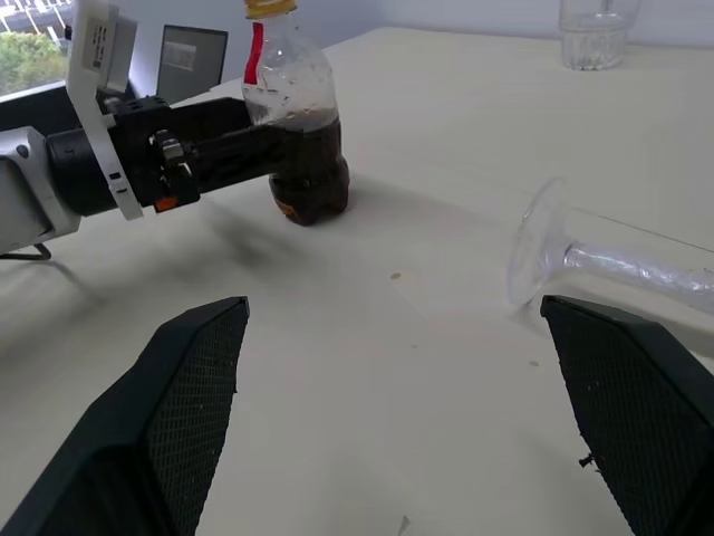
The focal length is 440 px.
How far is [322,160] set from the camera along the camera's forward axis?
0.985 ft

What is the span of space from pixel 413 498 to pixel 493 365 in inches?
2.83

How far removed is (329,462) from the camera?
0.18 meters

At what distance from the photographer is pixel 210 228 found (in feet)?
1.12

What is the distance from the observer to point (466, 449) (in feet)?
0.56

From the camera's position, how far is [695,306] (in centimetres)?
19.9

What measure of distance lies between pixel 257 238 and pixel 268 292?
63 millimetres

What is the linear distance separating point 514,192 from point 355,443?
220 mm

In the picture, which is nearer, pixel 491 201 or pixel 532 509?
pixel 532 509

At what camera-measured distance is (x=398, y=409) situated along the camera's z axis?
0.19 meters

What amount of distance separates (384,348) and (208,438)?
0.491 feet

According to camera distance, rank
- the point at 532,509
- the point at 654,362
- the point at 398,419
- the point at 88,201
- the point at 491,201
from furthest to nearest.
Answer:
1. the point at 491,201
2. the point at 88,201
3. the point at 398,419
4. the point at 532,509
5. the point at 654,362

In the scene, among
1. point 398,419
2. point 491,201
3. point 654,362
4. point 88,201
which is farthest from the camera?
point 491,201

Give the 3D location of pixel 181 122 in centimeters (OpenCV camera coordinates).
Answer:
(-9.9, -8.5, 26.1)

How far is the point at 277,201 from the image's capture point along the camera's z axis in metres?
0.32

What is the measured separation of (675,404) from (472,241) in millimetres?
223

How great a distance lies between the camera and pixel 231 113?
0.931ft

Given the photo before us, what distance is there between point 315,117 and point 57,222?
0.530 ft

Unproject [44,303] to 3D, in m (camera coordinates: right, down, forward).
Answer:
(-0.209, 0.025, 0.302)

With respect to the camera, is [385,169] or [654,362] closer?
[654,362]

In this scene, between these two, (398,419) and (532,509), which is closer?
(532,509)

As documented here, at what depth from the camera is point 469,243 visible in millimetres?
278

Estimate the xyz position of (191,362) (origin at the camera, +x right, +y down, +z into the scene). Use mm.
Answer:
(-26, 16, 72)
